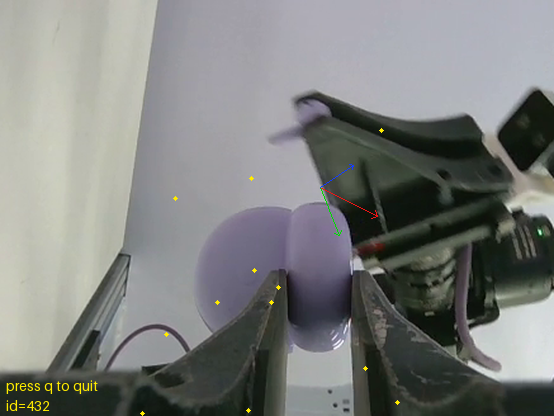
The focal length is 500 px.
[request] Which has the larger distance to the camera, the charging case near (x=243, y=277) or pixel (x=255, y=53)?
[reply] pixel (x=255, y=53)
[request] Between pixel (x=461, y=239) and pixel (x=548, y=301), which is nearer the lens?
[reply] pixel (x=461, y=239)
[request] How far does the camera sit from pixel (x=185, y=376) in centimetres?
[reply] 7.5 centimetres
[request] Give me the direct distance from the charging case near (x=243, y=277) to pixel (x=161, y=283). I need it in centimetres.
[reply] 75.3 centimetres
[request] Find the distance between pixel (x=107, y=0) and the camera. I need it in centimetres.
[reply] 44.7 centimetres
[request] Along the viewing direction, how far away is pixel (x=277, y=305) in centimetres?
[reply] 11.3 centimetres
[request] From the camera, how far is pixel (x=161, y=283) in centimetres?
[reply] 87.7 centimetres
